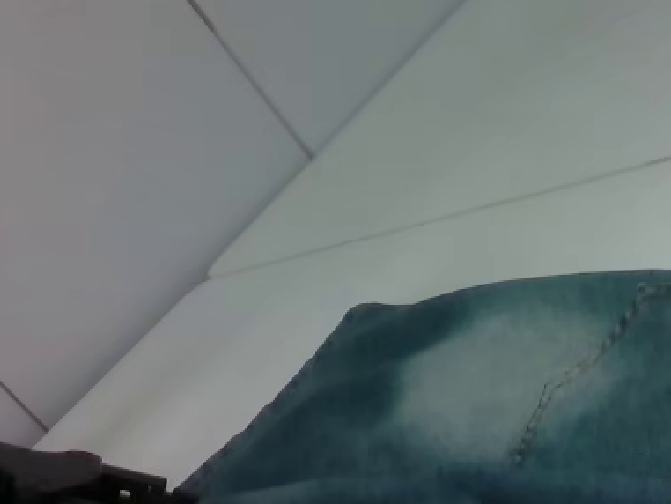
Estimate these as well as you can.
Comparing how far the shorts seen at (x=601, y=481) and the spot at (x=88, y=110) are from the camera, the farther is the spot at (x=88, y=110).
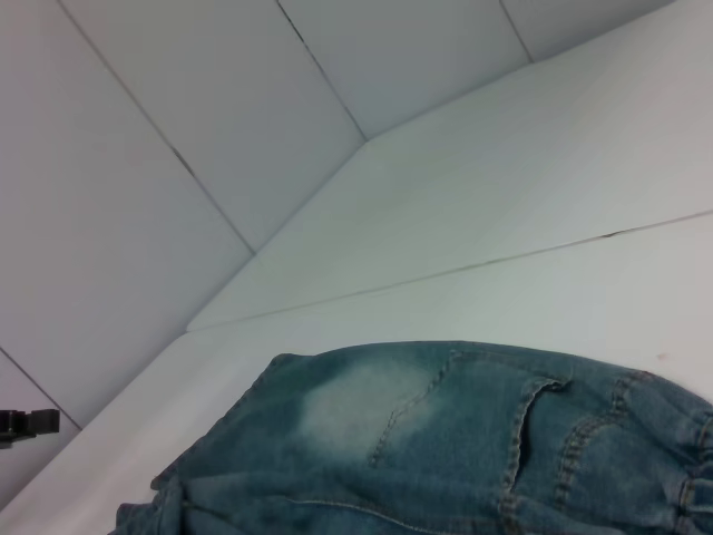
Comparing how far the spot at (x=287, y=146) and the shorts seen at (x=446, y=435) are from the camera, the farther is the spot at (x=287, y=146).
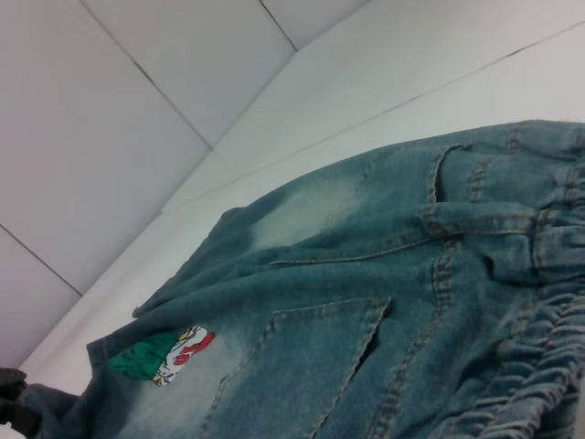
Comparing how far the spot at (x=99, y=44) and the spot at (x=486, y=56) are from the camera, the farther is the spot at (x=99, y=44).
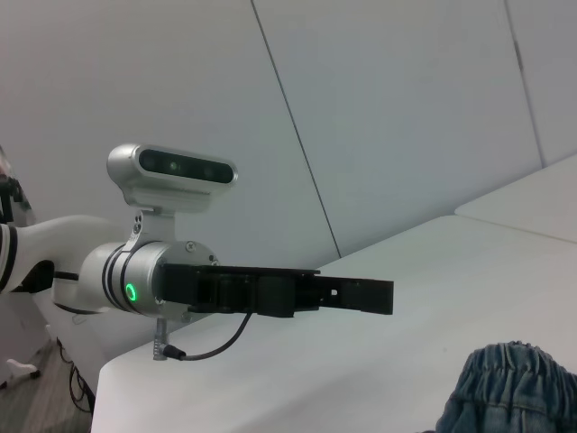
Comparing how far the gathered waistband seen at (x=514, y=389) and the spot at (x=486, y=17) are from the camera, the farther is the spot at (x=486, y=17).
